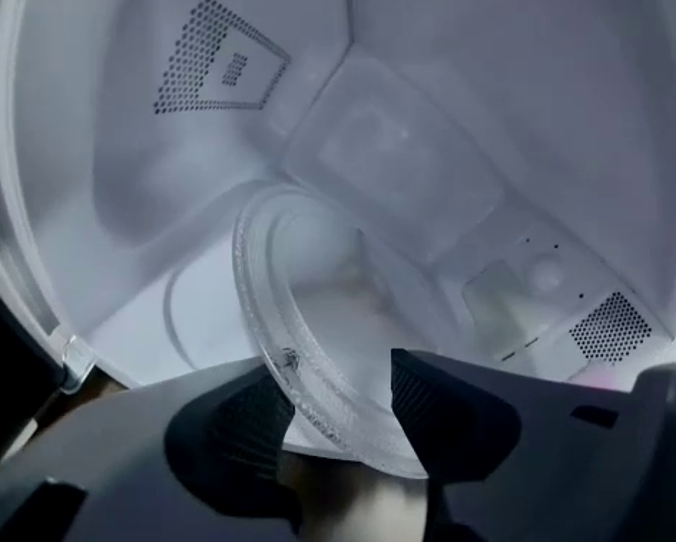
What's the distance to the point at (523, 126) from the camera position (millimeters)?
The point at (523, 126) sits about 123 mm away.
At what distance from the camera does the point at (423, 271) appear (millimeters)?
Its depth is about 323 mm.
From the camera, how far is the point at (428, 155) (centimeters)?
It's roughly 23.1 cm from the lens.
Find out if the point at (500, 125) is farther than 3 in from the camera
yes
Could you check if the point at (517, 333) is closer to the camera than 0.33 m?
yes
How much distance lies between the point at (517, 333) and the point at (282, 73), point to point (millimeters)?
Around 327 mm.
